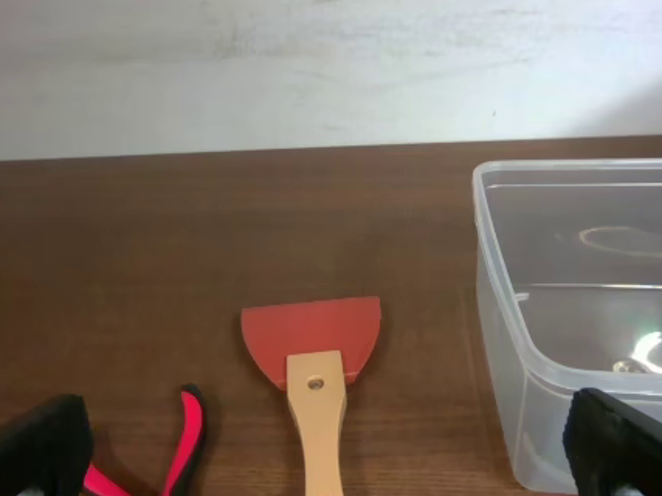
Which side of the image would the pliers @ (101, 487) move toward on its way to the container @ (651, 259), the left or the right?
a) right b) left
a
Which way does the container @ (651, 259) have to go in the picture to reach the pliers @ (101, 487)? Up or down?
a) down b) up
a
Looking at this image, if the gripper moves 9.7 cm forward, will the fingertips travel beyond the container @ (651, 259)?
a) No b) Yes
a
